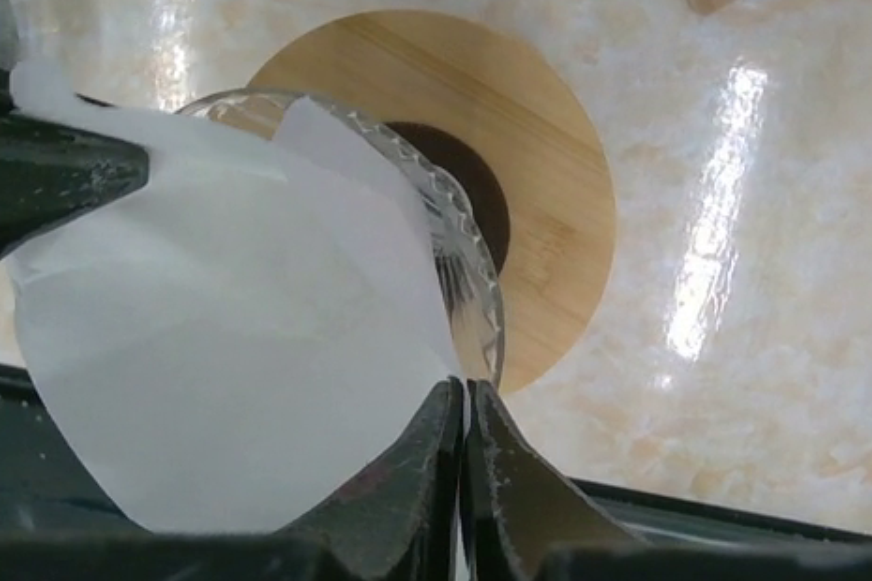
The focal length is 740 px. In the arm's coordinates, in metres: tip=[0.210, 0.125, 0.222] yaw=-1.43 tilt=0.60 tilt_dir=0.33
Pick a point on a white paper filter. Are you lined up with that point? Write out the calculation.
White paper filter: at (233, 332)
Spot straight below the gripper: (482, 337)
Offset right in the image ≈ -0.056 m
Offset up in the image ≈ 0.004 m
Image right, in the arm's axes = (cos(yaw), sin(yaw)) = (cos(-1.43), sin(-1.43)) = (0.140, -0.990)
Image up, in the arm's axes = (-sin(yaw), cos(yaw)) = (0.990, 0.140)
Move = offset right × image right + offset up × image up = -0.056 × (0.140, -0.990) + 0.004 × (0.990, 0.140) = (-0.004, 0.056) m
New position = tip + move = (0.210, 0.125) + (-0.004, 0.056) = (0.206, 0.181) m
Length of the move = √((-0.004)² + 0.056²) = 0.056 m
Lined up (within 0.02 m)? 0.056 ≥ 0.02, so no
